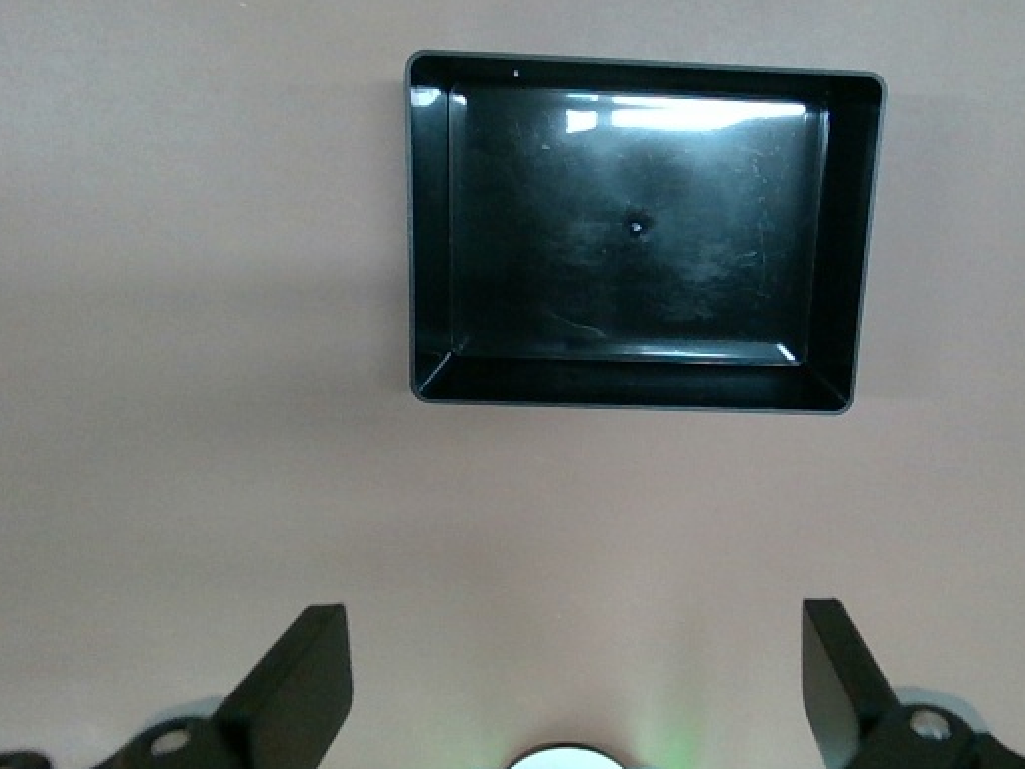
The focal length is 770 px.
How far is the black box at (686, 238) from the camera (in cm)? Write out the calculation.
Physical size: about 33.4 cm
Edges: (411, 226), (869, 246)
Size in pixels = sqrt((869 - 411)^2 + (246 - 226)^2) = 458 px
Distance from the camera = focal length * physical size / size in pixels = 770 * 33.4 / 458 = 56.2 cm
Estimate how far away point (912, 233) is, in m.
0.632
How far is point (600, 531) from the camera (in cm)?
68.5
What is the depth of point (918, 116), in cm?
61.2
